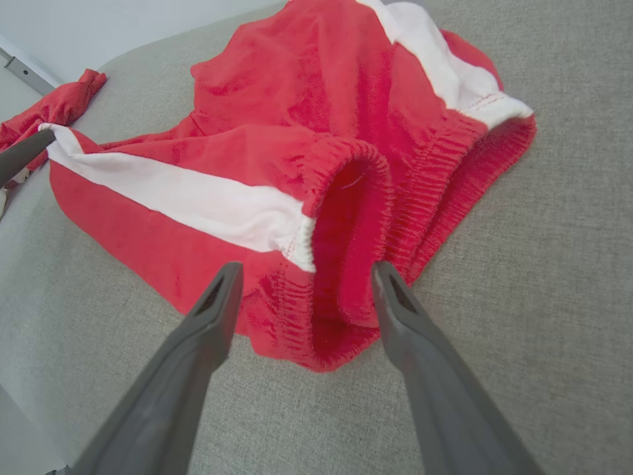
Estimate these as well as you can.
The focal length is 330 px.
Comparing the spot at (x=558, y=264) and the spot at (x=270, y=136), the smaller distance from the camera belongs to the spot at (x=558, y=264).
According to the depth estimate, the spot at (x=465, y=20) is 19 cm from the camera.
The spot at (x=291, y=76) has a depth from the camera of 20 cm.
